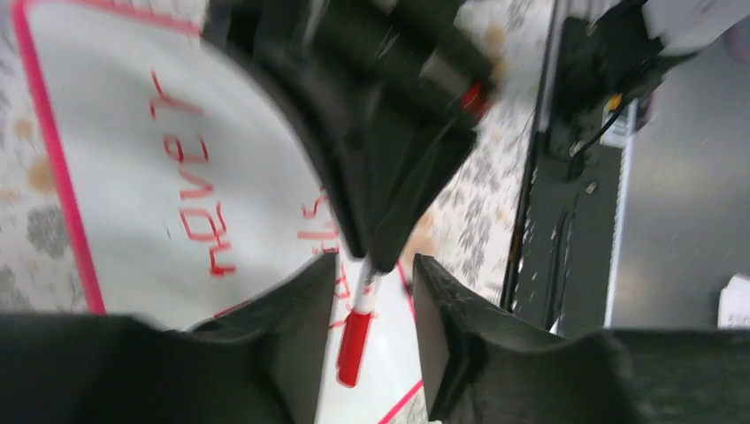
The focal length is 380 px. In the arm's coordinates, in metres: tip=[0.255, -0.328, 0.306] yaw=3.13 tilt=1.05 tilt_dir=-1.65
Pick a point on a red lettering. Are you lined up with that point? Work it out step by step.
Red lettering: at (175, 152)
Going straight down, the gripper lands at: (364, 267)
Offset right in the picture ≈ -0.118 m
Offset up in the picture ≈ 0.077 m
Picture right, in the arm's axes = (cos(yaw), sin(yaw)) = (cos(3.13), sin(3.13)) = (-1.000, 0.012)
Picture up, in the arm's axes = (-sin(yaw), cos(yaw)) = (-0.012, -1.000)
Move = offset right · picture right + offset up · picture up = -0.118 · (-1.000, 0.012) + 0.077 · (-0.012, -1.000) = (0.117, -0.078) m
Goal = tip + move = (0.255, -0.328) + (0.117, -0.078) = (0.372, -0.406) m
Length of the move = √(0.117² + (-0.078)²) = 0.141 m
Lined up (within 0.02 m)? 0.141 ≥ 0.02, so no
